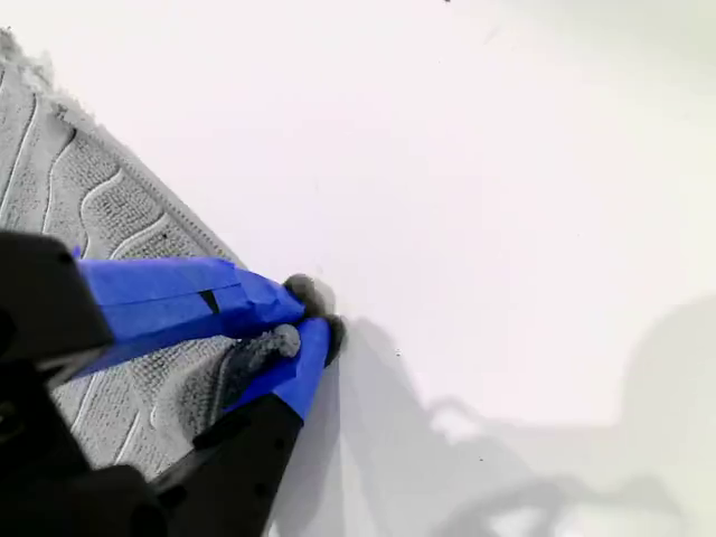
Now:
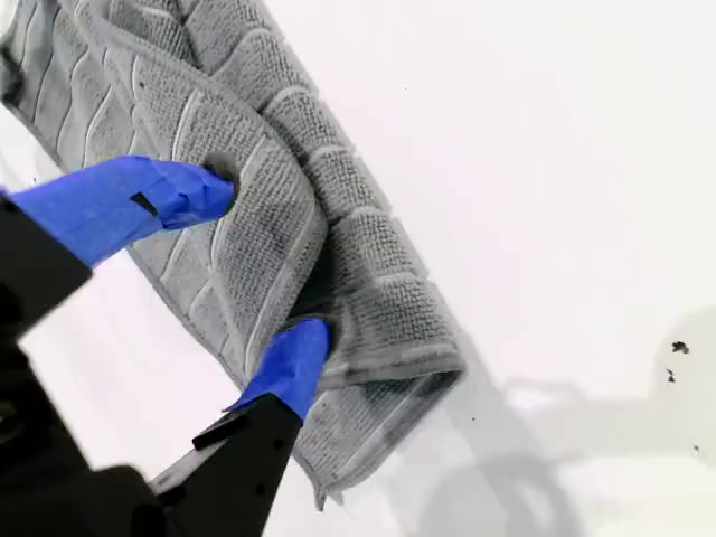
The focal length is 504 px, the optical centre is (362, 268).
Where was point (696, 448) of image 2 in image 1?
out of view
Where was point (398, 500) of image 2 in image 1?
out of view
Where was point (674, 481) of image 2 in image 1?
out of view
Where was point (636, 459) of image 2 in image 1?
out of view
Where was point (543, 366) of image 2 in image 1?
out of view
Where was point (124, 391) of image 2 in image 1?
out of view
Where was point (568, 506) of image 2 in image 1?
out of view
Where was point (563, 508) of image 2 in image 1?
out of view
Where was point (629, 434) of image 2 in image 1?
out of view
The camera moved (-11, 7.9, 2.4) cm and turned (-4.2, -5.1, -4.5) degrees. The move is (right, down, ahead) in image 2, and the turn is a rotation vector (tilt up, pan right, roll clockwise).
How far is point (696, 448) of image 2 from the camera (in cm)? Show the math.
Same point in image 1: out of view, so can't triangulate
Depth by eye ≈ 12.8 cm
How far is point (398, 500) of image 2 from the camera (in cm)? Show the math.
Same point in image 1: out of view, so can't triangulate
Depth by eye ≈ 18.1 cm
